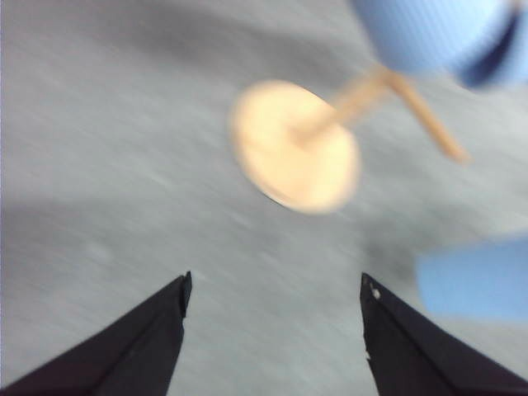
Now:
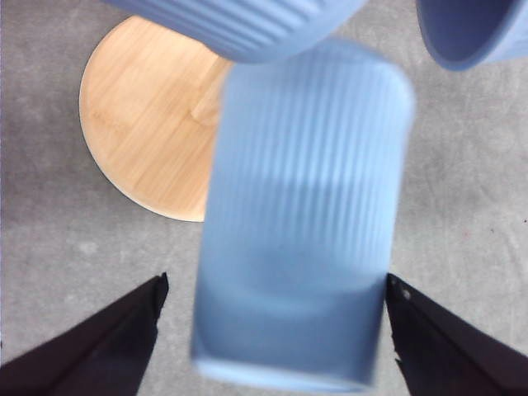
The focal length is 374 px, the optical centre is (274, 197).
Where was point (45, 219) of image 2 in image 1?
[220, 203]
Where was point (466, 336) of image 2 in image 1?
on the gripper
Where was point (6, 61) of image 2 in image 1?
[192, 108]
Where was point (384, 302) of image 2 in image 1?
on the gripper
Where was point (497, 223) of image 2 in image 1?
[479, 229]
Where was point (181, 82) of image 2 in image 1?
[288, 125]
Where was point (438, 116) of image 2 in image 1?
[428, 157]
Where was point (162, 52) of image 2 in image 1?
[276, 108]
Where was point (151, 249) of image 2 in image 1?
[279, 227]
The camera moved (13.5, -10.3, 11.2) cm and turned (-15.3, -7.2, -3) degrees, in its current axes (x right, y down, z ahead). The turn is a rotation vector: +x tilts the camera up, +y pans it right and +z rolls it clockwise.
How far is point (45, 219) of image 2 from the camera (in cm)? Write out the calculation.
Same point in image 1: (220, 203)
Lens distortion: small
Corrected for the turn = (220, 203) rotated by (15.3, 7.2, 3) degrees = (269, 100)
Shift in x = 269 - 45 = 224 px
Pixels from centre = 269 - 274 = -5 px
Depth = (focal length * move right - pixels from centre * move ahead) / shift = (374 * 13.5 - (-5) * 11.2) / 224 = (5049 - (-56)) / 224 = 5105 / 224 = 22.8 cm
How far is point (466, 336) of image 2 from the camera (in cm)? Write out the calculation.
Same point in image 1: it moves with the camera, so can't triangulate
Depth: about 8.9 cm
